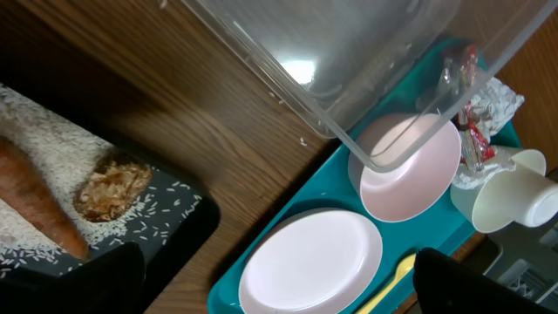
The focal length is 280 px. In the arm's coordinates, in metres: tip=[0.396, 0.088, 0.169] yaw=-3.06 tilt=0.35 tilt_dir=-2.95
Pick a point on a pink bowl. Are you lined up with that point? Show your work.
Pink bowl: pixel (399, 192)
Spot straight below the gripper: (210, 118)
Error right in the image ≈ 0.205 m
Error up in the image ≈ -0.099 m
Image right, in the arm's axes = (cos(yaw), sin(yaw)) = (cos(-3.06), sin(-3.06)) = (-0.997, -0.082)
Image up, in the arm's axes = (-sin(yaw), cos(yaw)) = (0.082, -0.997)
Move = error right × image right + error up × image up = 0.205 × (-0.997, -0.082) + (-0.099) × (0.082, -0.997) = (-0.213, 0.082) m
Target = tip + move = (0.396, 0.088) + (-0.213, 0.082) = (0.183, 0.170) m
Distance to move = √((-0.213)² + 0.082²) = 0.228 m
Lined up (within 0.02 m)? 0.228 ≥ 0.02, so no
